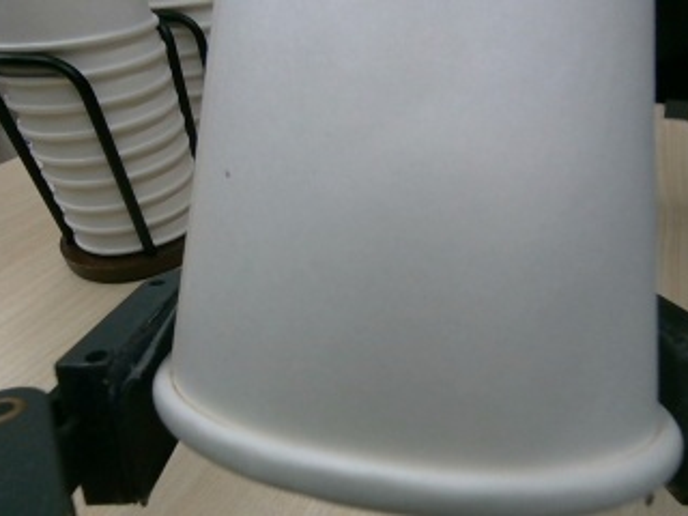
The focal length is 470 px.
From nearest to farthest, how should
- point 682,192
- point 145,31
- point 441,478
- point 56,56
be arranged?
1. point 441,478
2. point 56,56
3. point 145,31
4. point 682,192

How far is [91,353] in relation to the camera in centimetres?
6.8

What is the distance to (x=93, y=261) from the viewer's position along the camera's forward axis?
28.1cm

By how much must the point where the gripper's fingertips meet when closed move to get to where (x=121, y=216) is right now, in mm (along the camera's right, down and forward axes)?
(-138, -31, 154)

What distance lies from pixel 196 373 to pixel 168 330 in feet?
0.06

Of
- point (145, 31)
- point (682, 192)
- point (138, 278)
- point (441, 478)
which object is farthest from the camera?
point (682, 192)

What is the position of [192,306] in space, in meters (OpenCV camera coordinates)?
(-0.021, 0.007, 0.066)

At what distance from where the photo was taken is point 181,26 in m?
0.28

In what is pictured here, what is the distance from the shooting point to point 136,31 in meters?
0.23

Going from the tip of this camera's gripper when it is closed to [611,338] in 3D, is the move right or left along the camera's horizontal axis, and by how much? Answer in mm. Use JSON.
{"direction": "right", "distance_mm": 23}

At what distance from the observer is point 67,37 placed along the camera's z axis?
0.711 feet

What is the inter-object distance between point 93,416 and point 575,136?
0.07m

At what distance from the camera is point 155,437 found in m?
0.07

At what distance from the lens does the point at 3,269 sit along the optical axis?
30.4cm

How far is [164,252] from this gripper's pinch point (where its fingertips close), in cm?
20.8

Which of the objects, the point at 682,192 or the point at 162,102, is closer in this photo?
the point at 162,102

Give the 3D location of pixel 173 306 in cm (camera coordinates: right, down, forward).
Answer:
(-3.1, 0.9, 8.4)

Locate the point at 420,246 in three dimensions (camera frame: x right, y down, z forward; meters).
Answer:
(0.008, -0.001, 0.052)

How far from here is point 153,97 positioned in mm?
253

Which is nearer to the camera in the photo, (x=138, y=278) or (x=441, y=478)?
(x=441, y=478)

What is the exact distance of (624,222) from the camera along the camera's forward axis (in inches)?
2.27

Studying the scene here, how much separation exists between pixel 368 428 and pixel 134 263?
10.17 inches

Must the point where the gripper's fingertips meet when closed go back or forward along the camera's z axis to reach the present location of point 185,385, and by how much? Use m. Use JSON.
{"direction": "back", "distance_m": 0.048}

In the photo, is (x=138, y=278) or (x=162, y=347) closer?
(x=162, y=347)

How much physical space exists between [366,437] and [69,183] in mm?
263

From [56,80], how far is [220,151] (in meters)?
0.21

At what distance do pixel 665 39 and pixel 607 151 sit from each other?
13.3 cm
